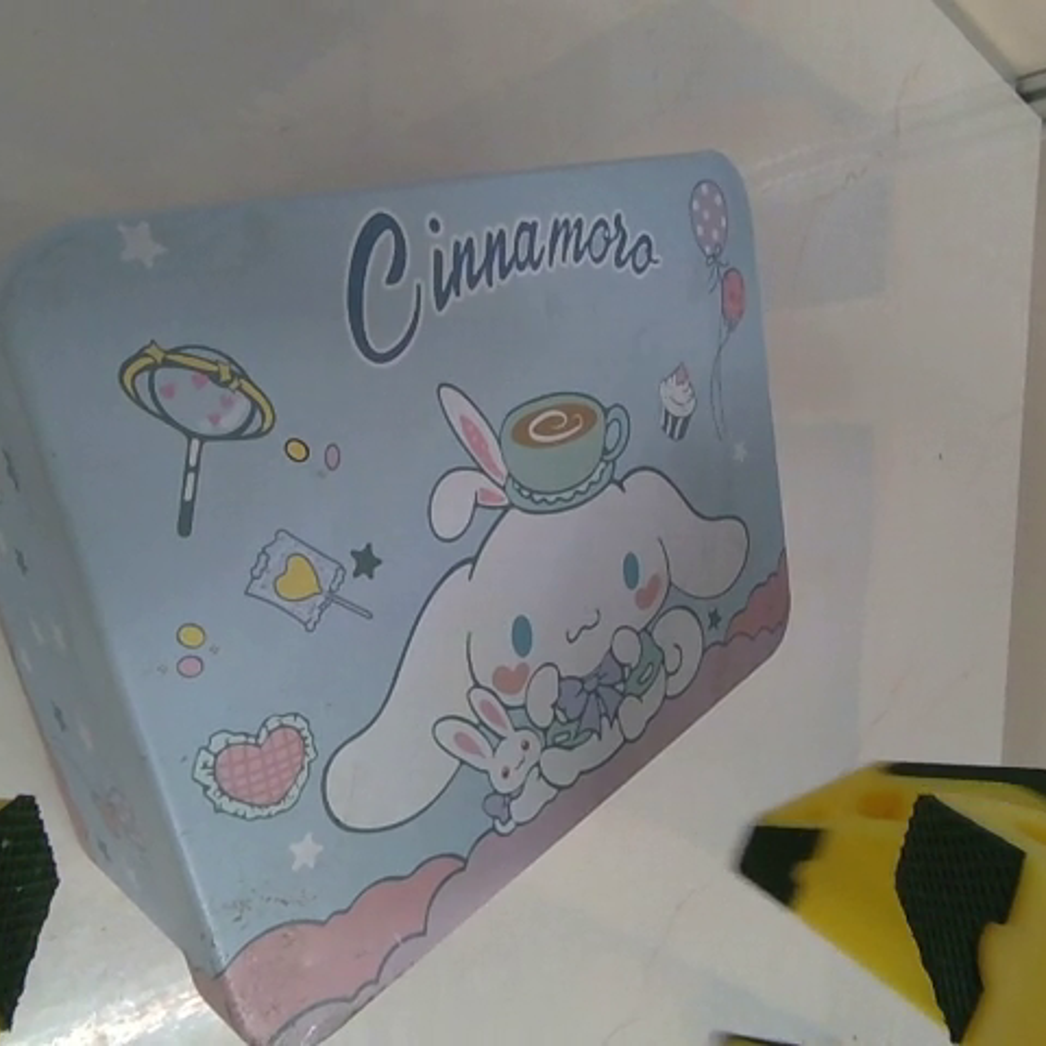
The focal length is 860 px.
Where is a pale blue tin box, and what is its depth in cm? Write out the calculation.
Location: (373, 513)
Endpoints: (323, 196), (405, 966)
Apparent size = sqrt((405 - 323)**2 + (966 - 196)**2) = 774 px
Actual size ~ 12.8 cm
Depth = focal length * actual size / apparent size = 860 * 12.8 / 774 = 14.2 cm
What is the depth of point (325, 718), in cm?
13.4
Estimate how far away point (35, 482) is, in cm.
11.3
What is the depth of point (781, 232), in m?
0.365
